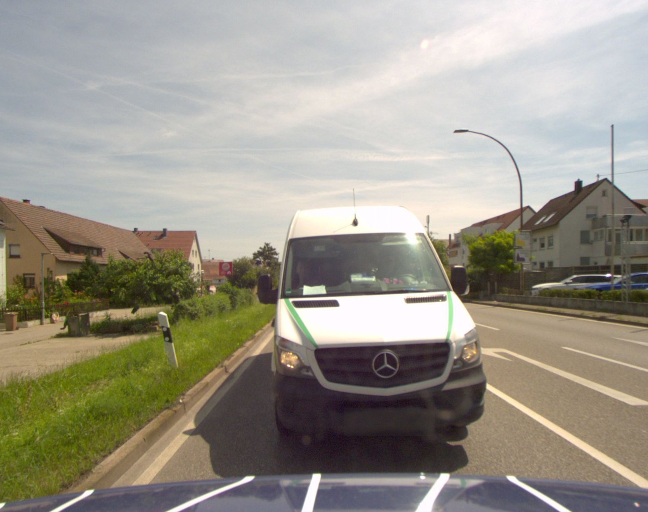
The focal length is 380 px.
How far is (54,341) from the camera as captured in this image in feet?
50.0

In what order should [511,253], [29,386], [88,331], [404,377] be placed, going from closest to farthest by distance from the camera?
[404,377] → [29,386] → [88,331] → [511,253]

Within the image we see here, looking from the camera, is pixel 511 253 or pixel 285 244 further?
pixel 511 253

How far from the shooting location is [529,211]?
62991 millimetres

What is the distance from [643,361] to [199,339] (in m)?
9.43

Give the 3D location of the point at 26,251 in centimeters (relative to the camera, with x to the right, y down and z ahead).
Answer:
(-2768, -32, 3486)

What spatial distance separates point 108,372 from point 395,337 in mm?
6968

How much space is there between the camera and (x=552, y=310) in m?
16.9

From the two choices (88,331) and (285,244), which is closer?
(285,244)

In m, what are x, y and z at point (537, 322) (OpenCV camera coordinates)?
(7.58, 2.40, 13.50)

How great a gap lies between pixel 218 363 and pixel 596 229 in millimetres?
45635

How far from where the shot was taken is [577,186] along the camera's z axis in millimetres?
44662

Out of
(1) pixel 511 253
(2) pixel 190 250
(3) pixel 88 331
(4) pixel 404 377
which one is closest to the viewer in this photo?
(4) pixel 404 377

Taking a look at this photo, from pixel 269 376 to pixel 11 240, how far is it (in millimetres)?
42828

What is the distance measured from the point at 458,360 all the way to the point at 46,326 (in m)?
24.7

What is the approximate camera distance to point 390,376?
9.27ft

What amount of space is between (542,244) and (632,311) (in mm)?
36079

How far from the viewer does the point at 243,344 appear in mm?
8756

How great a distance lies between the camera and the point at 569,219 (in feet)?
135

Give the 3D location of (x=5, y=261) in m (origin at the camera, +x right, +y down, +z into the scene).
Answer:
(-24.87, 0.52, 29.18)

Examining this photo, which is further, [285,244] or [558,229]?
[558,229]

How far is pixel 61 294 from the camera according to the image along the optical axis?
29.0 metres

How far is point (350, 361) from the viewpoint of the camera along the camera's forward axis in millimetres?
2949
